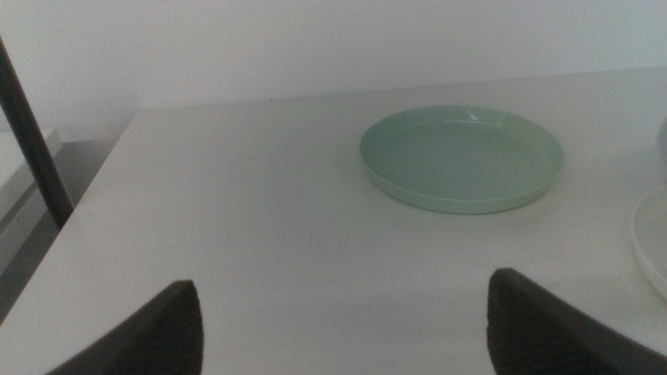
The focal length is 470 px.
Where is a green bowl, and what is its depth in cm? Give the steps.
Pixel: (460, 159)
Edges: (363, 159), (563, 159)
Size in the image = 563 - 363 = 200 px
Physical size ≈ 18.4 cm
Depth = focal length · physical size / size in the image = 470 · 18.4 / 200 = 43.2 cm
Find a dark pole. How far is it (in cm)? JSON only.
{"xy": [19, 115], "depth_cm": 38.1}
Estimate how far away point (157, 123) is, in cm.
59.8
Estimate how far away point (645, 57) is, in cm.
62.3
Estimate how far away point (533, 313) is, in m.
0.094
